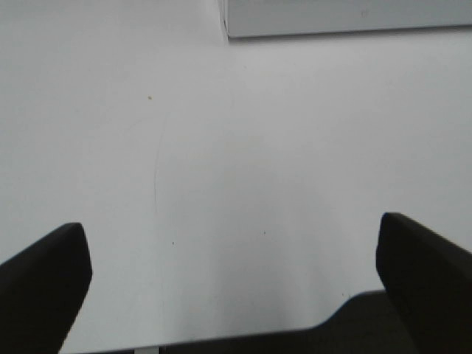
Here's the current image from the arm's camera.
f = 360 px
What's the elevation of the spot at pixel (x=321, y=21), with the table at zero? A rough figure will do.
Its height is 3 centimetres.
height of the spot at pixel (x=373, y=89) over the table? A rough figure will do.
Its height is 0 centimetres.
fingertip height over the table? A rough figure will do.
The tips are 23 centimetres up.
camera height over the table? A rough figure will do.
It's 35 centimetres up.
